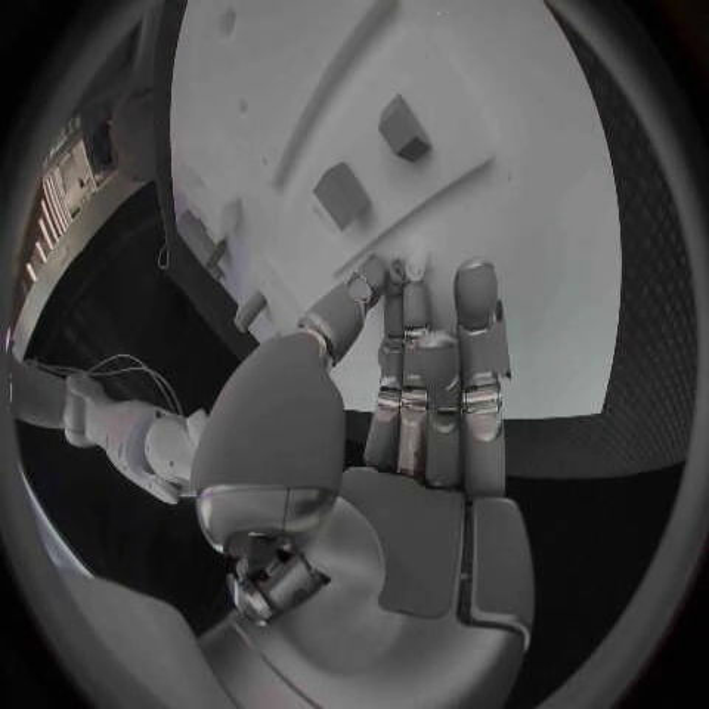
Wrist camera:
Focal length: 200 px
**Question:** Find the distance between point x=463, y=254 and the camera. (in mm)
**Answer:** 89 millimetres.

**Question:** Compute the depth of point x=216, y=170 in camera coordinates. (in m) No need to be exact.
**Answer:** 0.11 metres.

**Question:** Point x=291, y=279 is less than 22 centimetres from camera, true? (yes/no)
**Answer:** Yes.

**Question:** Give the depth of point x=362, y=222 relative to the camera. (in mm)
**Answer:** 98 millimetres.

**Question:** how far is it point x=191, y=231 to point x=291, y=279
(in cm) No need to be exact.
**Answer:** 13 centimetres.

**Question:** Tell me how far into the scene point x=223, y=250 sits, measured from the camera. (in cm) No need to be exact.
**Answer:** 19 centimetres.

